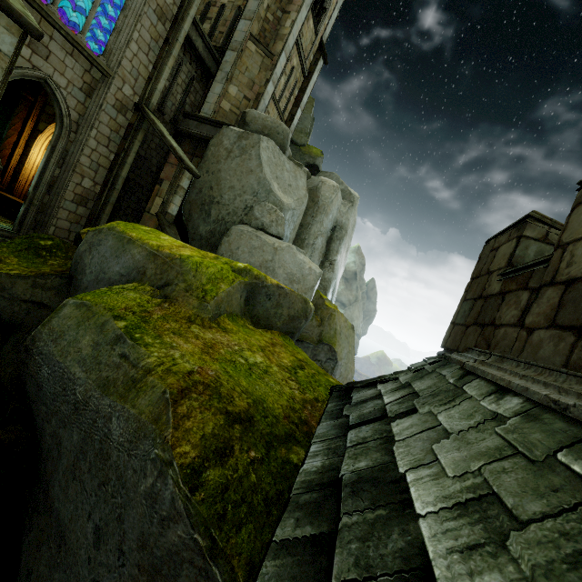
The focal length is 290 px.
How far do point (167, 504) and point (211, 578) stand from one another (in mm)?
590

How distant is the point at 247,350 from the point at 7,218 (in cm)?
1438

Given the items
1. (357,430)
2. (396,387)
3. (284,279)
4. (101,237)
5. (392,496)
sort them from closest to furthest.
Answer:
1. (392,496)
2. (357,430)
3. (396,387)
4. (101,237)
5. (284,279)

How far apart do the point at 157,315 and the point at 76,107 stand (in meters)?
10.6

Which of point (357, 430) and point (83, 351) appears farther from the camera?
point (83, 351)

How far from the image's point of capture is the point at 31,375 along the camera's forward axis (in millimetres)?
4066

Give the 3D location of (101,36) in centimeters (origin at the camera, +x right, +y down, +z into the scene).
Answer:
(-855, -1146, 1312)

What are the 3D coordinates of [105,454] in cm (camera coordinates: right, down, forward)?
(-188, 165, 295)

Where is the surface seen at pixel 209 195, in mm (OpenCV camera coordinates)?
(-3586, -4227, 12820)

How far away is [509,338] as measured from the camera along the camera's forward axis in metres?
2.82

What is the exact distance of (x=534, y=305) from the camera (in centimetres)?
265

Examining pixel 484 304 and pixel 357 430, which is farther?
pixel 484 304

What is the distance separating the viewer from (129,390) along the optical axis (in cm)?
313

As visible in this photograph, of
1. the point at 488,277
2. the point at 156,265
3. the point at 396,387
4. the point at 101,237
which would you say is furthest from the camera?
the point at 101,237

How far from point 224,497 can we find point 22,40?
29.7 feet

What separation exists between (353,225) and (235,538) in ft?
73.6

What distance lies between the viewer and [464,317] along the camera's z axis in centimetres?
434

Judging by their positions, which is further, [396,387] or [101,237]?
[101,237]

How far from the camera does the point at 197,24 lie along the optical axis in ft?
42.4

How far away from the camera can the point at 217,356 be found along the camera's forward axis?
4086 millimetres

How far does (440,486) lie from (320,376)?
4.05 metres

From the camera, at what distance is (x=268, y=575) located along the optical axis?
1.34 metres

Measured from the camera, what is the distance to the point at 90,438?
10.5 ft
